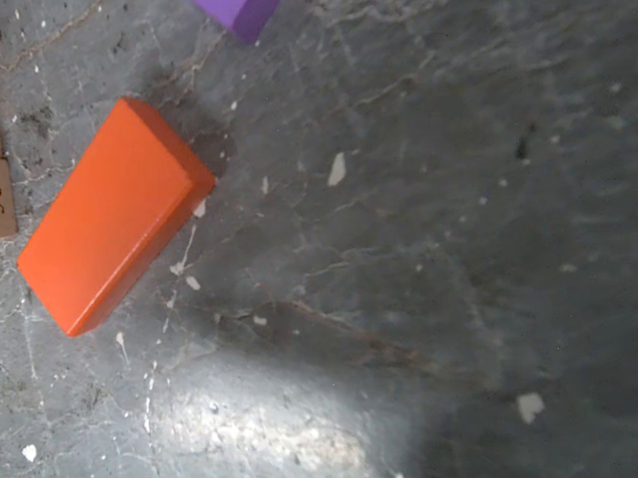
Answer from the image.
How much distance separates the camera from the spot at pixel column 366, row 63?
Approximately 10.7 cm.
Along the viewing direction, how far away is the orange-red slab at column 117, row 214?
Approximately 10.7 cm.
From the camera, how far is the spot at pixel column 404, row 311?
Approximately 11.1 cm.
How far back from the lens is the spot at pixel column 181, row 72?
Approximately 11.5 cm.
